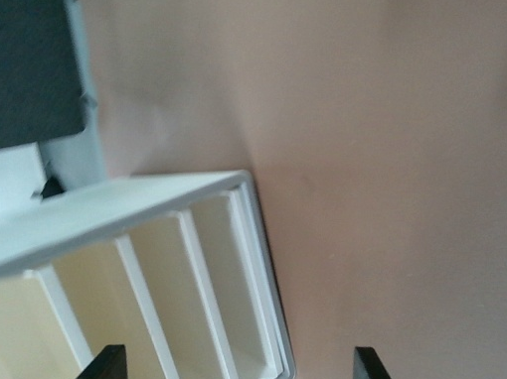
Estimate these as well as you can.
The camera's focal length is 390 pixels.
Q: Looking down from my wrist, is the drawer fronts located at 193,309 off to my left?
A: yep
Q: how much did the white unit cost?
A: i can't tell what it cost from a photo.
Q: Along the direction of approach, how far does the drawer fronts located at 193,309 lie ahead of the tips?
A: approx. 24.8 centimeters
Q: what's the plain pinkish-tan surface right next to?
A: it's next to the white unit with the cream sections.
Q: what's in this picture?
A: a blurry, tilted view of a white unit with cream sections split by white bars, next to a plain pinkish-tan surface, with a dark grey object in the top left corner and black gripper tips at the bottom edge.
